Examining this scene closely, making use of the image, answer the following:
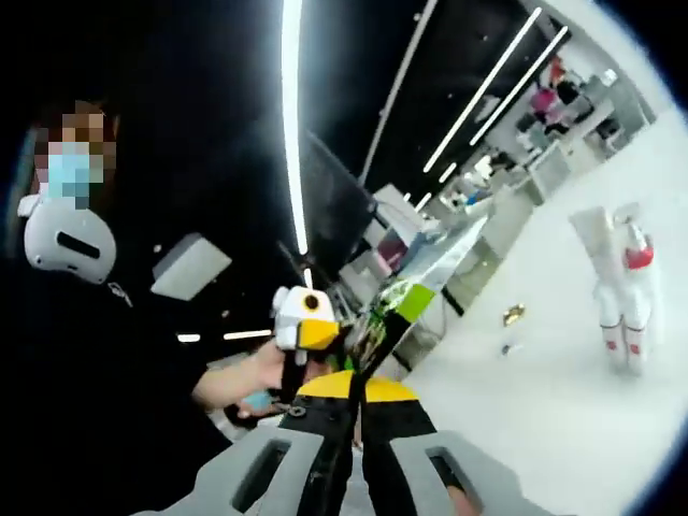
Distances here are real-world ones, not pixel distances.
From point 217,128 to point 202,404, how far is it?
2.338 metres

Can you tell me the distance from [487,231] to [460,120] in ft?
9.085

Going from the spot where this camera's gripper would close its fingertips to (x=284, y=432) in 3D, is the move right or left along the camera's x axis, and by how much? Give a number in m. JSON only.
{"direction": "left", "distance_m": 0.035}

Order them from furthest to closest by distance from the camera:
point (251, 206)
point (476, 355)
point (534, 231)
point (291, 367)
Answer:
point (251, 206) > point (534, 231) > point (476, 355) > point (291, 367)

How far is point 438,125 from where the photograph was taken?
384.8cm

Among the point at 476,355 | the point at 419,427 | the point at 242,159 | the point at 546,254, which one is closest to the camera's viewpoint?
the point at 419,427

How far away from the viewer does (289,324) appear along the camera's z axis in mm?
275

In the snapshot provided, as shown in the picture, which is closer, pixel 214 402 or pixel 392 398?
pixel 392 398

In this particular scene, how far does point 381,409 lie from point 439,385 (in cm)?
44.7

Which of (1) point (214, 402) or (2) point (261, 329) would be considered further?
(2) point (261, 329)

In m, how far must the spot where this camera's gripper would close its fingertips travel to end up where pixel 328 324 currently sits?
0.069

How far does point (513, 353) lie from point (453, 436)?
1.279ft

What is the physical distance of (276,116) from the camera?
1919 mm

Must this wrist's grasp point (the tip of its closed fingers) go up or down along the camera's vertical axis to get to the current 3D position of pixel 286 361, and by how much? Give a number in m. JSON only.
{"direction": "down", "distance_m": 0.066}

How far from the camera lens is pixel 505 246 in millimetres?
2520

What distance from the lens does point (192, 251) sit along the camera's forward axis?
87.33 inches

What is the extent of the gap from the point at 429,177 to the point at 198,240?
476.4 cm

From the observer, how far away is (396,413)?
0.072 meters

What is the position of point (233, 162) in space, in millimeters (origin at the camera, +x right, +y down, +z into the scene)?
(-1383, -1178, 2067)

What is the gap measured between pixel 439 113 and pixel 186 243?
4.782 m

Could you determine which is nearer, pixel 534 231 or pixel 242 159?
pixel 534 231

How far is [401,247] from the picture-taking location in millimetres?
780

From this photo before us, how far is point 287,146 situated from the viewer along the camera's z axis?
2037mm

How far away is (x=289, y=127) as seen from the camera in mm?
1800

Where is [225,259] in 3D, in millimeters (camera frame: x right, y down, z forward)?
(-1879, -124, 2835)

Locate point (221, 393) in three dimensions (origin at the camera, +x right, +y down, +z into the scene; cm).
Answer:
(-23.0, 21.3, 29.1)

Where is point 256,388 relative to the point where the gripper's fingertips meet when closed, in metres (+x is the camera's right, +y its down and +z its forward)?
(-0.163, 0.125, 0.155)
